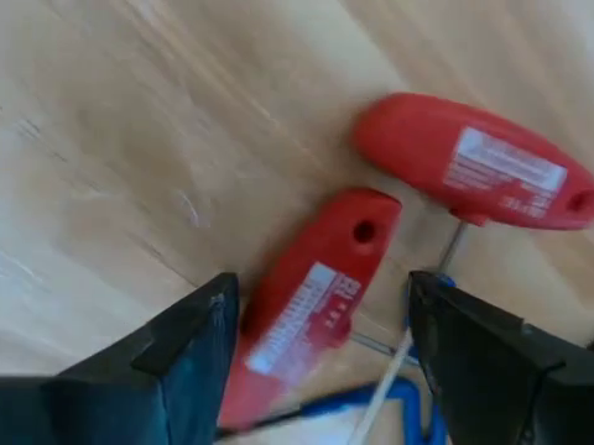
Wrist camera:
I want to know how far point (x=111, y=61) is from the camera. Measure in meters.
0.086 m from the camera.
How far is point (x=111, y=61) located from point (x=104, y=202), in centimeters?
~3.3 cm
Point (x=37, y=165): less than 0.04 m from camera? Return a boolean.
false
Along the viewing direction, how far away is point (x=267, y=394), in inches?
4.5 in.
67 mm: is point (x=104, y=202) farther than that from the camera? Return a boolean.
true
